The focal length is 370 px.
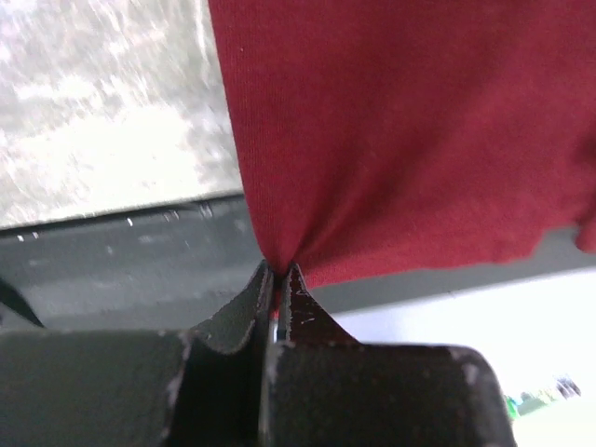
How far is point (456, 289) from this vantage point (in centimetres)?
24.4

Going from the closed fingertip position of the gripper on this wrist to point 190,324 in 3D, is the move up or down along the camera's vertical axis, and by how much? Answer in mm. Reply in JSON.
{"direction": "down", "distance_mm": 44}

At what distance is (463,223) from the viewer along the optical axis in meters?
0.172

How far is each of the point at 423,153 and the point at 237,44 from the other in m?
0.082

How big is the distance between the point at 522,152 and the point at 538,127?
0.038 ft

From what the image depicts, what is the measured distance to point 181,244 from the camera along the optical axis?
172mm

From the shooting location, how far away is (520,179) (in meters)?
0.159

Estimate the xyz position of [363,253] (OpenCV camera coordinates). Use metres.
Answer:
(0.031, 0.013, 0.171)

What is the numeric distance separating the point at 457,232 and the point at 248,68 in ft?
0.410

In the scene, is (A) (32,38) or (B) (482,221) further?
(B) (482,221)

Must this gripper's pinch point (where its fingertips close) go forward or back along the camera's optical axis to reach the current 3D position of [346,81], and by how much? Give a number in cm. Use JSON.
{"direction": "back", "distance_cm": 2.9}

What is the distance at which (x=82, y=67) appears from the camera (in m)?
0.105

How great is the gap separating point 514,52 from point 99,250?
18.3 cm

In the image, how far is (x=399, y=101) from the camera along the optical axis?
0.419ft

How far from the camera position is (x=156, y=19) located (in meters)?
0.098

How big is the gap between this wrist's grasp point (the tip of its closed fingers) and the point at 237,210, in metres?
0.034

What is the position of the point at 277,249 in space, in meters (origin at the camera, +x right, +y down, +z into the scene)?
(-0.008, 0.010, 0.151)

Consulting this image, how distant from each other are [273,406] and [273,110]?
0.107m

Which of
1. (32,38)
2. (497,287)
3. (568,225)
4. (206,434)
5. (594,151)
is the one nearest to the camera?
(206,434)

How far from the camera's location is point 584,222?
0.638ft

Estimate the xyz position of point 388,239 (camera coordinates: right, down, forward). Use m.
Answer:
(0.043, 0.006, 0.170)

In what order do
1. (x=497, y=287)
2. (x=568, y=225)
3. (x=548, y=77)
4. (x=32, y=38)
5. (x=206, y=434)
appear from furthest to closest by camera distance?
(x=497, y=287) → (x=568, y=225) → (x=548, y=77) → (x=32, y=38) → (x=206, y=434)

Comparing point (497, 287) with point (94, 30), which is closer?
point (94, 30)

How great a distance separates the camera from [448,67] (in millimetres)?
119

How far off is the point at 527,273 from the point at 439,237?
0.365 ft

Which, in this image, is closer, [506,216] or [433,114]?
[433,114]

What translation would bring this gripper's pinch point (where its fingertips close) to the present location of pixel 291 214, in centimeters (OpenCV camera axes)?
(0.4, -2.2, 0.3)
